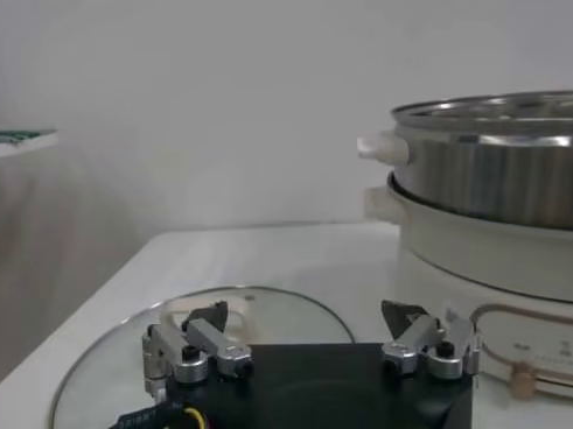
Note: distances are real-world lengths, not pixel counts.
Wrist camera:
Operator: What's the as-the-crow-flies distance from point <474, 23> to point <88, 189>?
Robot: In the real scene, point <474, 23> and point <88, 189> are separated by 73.9 cm, point to point.
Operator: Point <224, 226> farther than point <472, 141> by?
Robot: Relative to point <472, 141>, point <224, 226> is further back by 47.3 cm.
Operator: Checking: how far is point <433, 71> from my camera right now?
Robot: Point <433, 71> is at a depth of 62.9 cm.
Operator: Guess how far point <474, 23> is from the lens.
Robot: The distance from the camera to point <474, 23> is 60.0 cm.
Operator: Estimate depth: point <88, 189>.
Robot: Seen from the camera, point <88, 189> lies at a depth of 74.1 cm.
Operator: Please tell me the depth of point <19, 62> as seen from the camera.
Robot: Measured from the camera, point <19, 62> is 67.1 cm away.
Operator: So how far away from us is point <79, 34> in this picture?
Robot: The camera is separated from point <79, 34> by 64.9 cm.
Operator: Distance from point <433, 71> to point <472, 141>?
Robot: The real-world distance between point <472, 141> and point <433, 71> is approximately 41.2 cm.
